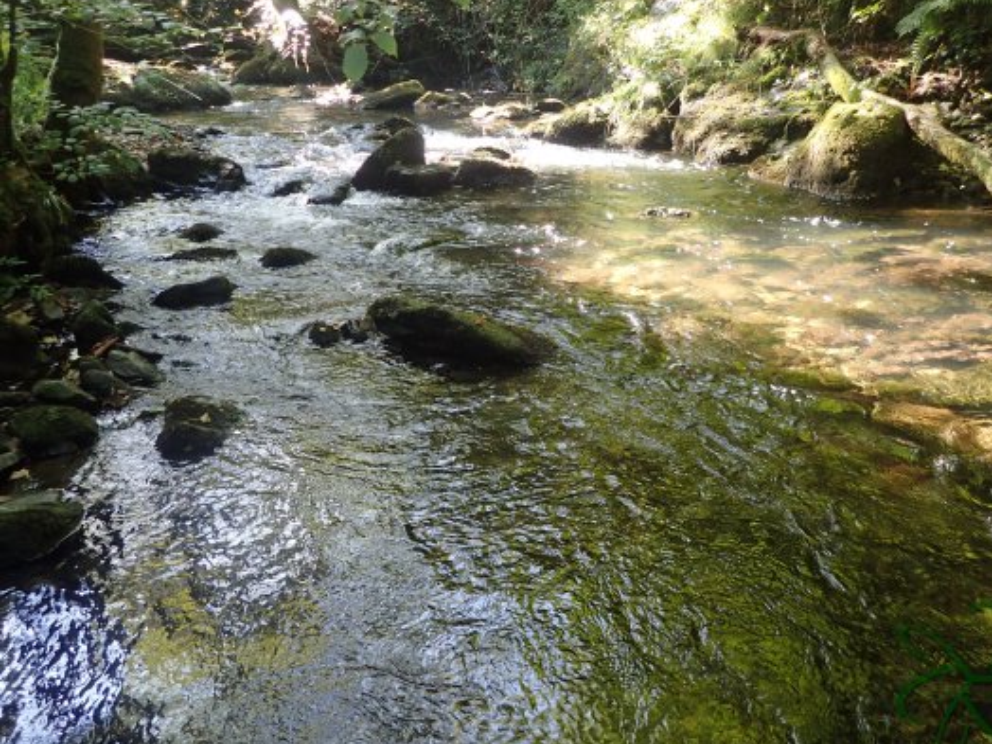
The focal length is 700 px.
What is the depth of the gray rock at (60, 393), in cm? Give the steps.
Edges: (31, 392), (98, 403)
Actual size ≈ 39.6 cm
Size in pixels = √((98 - 31)² + (403 - 392)²) = 68 px
Depth = focal length × actual size / size in pixels = 700 × 39.6 / 68 = 407.6 cm
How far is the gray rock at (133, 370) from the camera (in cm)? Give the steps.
Edges: (108, 352), (157, 384)
Actual size ≈ 37.5 cm
Size in pixels = √((157 - 108)² + (384 - 352)²) = 59 px
Depth = focal length × actual size / size in pixels = 700 × 37.5 / 59 = 444.9 cm
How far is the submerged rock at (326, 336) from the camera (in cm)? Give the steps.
Edges: (307, 334), (342, 334)
Actual size ≈ 25.6 cm
Size in pixels = 342 - 307 = 35 px
Depth = focal length × actual size / size in pixels = 700 × 25.6 / 35 = 512.0 cm
